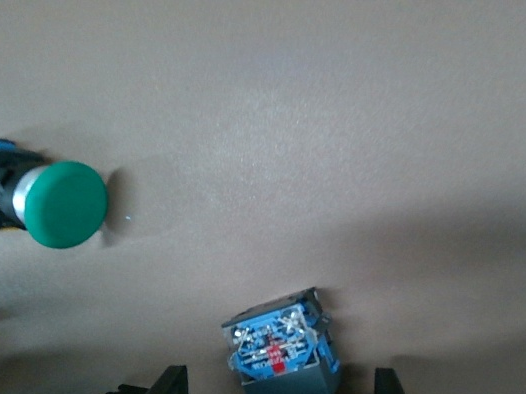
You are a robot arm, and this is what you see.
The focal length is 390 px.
Q1. If I'm facing the camera, should I look to my left or right of the green button at (x=60, y=205) to find the yellow button at (x=284, y=363)?
A1. left

Q2. To tow the green button at (x=60, y=205) further from the centre of the photo, which side of it should the rope be tied to, left or right?
A2. left

